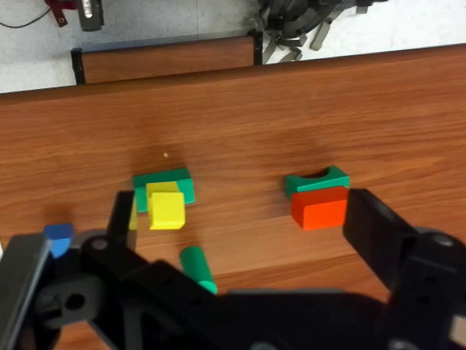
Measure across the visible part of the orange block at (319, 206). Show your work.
Actual size ≈ 4.0 cm
Edges: (317, 189), (323, 227)
Size in pixels = √((323 − 317)² + (227 − 189)²) = 38 px
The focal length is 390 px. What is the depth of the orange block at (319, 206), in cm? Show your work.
Distance from the camera = focal length × actual size / size in pixels = 390 × 4.0 / 38 = 41.1 cm
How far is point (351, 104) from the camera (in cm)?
42.5
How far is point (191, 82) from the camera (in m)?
0.389
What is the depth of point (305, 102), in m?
0.417
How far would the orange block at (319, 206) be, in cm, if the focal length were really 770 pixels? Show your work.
Distance from the camera = focal length × actual size / size in pixels = 770 × 4.0 / 38 = 81.1 cm
